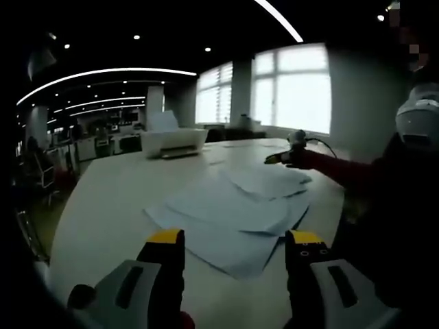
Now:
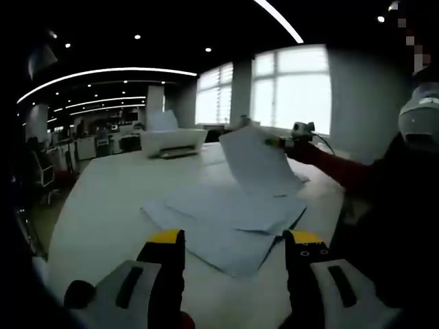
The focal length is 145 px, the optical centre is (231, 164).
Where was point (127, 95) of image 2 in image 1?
[126, 95]
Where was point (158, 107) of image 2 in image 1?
[157, 107]
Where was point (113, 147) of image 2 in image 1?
[114, 147]
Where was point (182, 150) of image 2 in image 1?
[183, 150]
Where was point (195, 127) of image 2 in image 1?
[196, 126]
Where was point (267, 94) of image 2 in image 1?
[267, 93]
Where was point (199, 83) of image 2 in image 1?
[199, 82]
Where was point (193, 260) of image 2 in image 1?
[194, 261]
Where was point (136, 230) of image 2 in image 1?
[137, 232]
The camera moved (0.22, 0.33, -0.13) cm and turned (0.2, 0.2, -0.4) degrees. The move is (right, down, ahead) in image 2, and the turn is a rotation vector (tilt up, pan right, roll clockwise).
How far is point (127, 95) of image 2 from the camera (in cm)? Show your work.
In image 1: (126, 95)
Lens distortion: too large to triangulate
Depth ~ 459.8 cm
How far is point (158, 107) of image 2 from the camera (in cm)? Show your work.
In image 1: (157, 107)
Lens distortion: too large to triangulate
Depth ~ 499.5 cm
